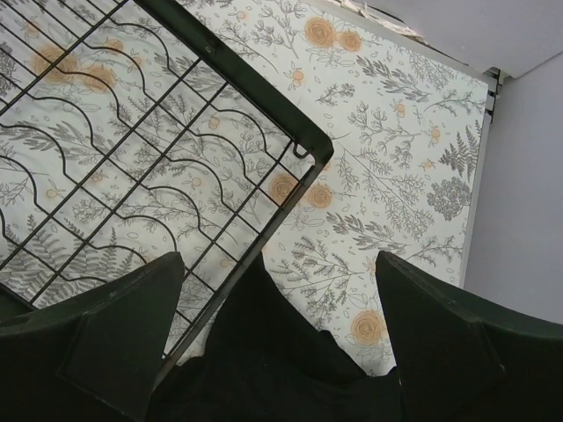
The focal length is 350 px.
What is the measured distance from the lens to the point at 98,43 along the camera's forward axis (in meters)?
0.35

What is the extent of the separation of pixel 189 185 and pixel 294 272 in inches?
5.73

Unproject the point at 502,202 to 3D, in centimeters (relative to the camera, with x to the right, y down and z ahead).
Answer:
(29.0, -1.6, 44.9)

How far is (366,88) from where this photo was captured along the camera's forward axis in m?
0.43

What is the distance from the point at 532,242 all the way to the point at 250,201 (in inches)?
12.92

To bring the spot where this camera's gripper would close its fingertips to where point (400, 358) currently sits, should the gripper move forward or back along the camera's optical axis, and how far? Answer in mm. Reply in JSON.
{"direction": "back", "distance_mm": 31}

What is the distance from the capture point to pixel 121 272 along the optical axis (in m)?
0.33

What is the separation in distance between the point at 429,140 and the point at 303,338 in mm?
296

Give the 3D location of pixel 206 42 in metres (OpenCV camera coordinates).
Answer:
(-0.070, -0.161, 0.320)

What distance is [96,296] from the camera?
0.305ft

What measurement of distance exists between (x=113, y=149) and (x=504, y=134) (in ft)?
1.65

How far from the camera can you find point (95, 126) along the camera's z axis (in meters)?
0.34

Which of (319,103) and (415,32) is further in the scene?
(415,32)

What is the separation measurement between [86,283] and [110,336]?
0.28m

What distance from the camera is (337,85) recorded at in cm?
41.8

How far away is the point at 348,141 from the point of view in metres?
0.41

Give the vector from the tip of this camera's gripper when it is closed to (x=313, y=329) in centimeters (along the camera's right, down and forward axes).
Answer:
(3.4, 9.9, 20.6)

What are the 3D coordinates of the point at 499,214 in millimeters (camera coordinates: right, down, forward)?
(285, 0, 449)

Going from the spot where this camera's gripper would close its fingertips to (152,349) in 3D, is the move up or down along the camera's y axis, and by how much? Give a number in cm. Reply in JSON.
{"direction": "down", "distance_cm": 2.6}

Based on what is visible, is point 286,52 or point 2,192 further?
point 286,52

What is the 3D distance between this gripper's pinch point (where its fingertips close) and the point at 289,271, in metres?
0.23

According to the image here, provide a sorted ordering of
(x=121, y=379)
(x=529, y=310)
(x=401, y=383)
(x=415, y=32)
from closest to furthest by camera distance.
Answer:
(x=121, y=379) → (x=401, y=383) → (x=529, y=310) → (x=415, y=32)

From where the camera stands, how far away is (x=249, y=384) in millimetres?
343

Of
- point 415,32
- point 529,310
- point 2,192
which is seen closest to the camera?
point 2,192

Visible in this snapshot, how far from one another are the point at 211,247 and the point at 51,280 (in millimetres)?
149

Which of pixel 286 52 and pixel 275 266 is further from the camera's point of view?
pixel 286 52

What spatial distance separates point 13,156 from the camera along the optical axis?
0.32 meters
